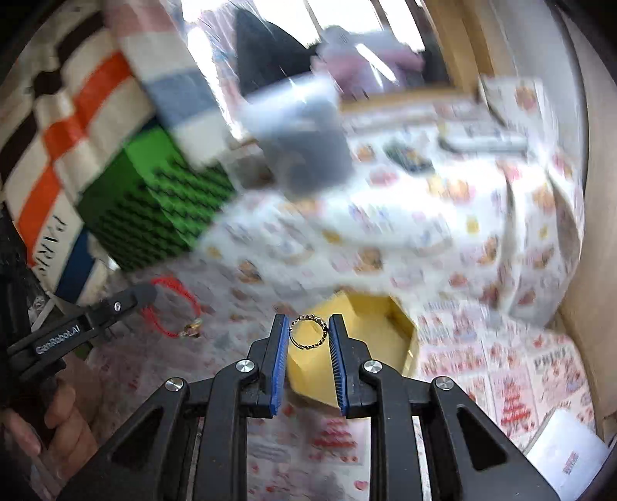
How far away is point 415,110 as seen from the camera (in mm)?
218

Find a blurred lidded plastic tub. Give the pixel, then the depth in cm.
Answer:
[305, 143], 17.8 cm

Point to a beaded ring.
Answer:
(309, 332)

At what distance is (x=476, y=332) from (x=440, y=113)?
250 millimetres

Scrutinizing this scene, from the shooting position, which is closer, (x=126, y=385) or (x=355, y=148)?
(x=355, y=148)

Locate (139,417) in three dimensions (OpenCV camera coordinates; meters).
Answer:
(-0.051, 0.048, 0.045)

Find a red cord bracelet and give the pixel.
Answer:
(170, 308)

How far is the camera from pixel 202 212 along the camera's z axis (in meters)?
0.245

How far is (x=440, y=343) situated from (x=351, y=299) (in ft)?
0.354

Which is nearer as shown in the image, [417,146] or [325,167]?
[325,167]

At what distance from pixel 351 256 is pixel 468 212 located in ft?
0.389

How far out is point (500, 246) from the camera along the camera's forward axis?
18.4 centimetres

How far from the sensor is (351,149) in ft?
0.830

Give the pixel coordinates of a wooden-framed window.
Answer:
(455, 50)

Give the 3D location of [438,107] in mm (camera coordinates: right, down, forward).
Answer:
(155, -183, 208)

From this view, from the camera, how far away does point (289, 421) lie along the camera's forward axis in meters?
0.190

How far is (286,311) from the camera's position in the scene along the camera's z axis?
11.64 inches

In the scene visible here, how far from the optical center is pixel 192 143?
20.2cm

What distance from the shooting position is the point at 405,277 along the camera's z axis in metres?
0.233

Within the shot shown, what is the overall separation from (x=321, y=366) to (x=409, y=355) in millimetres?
100

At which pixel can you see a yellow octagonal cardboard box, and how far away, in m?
(378, 328), 0.239 m

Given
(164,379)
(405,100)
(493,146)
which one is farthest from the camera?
(164,379)
